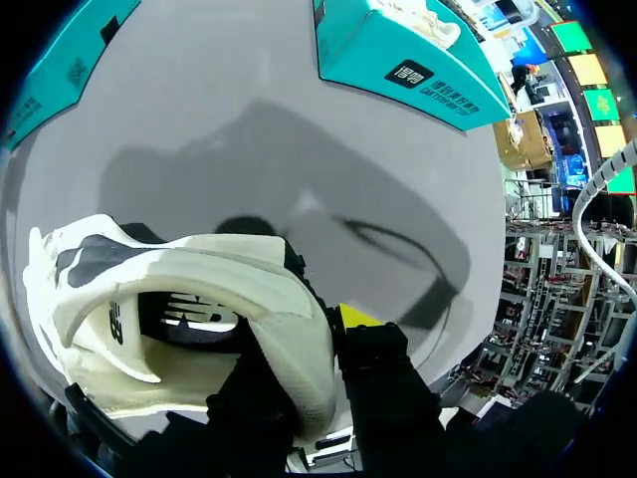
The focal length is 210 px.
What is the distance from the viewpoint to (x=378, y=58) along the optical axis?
7.49 inches

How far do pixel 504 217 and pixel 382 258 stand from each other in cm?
53.0

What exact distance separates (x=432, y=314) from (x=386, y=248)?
18.5cm

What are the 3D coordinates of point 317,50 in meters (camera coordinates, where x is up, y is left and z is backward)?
(0.276, 0.009, -0.240)

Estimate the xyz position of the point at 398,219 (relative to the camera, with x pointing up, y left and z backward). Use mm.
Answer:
(14, -110, -295)

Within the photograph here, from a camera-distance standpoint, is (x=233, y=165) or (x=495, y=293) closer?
(x=233, y=165)

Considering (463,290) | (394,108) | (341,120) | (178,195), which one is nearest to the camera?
(178,195)

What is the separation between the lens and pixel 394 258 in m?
0.29

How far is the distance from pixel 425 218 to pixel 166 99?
0.42 m

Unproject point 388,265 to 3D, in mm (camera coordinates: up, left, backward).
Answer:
(-52, -94, -290)

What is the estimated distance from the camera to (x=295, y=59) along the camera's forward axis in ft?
0.75

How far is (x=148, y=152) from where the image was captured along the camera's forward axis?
16.8 centimetres

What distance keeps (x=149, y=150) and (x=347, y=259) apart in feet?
0.92

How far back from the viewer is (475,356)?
1.62m

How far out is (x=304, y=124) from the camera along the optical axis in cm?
23.9

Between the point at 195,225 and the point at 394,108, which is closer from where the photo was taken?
the point at 195,225

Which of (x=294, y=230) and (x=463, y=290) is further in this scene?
(x=463, y=290)

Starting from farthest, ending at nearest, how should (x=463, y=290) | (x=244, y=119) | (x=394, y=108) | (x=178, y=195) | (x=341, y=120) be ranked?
(x=463, y=290) > (x=394, y=108) > (x=341, y=120) > (x=244, y=119) > (x=178, y=195)

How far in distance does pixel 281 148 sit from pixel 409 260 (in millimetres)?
243

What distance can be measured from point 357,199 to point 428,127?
220 millimetres

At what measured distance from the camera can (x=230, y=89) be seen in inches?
7.91

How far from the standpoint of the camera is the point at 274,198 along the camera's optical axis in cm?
22.8

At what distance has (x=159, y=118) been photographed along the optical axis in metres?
0.17
